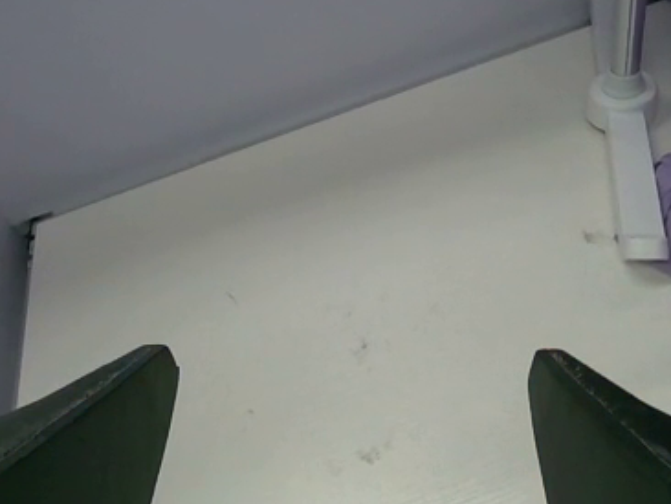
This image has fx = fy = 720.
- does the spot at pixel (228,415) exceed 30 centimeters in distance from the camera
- Yes.
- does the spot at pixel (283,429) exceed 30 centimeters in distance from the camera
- Yes.
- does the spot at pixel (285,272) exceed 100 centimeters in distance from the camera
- No.
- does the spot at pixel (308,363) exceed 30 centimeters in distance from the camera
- Yes.
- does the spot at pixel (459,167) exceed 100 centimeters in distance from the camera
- No.
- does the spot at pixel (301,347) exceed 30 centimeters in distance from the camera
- Yes.
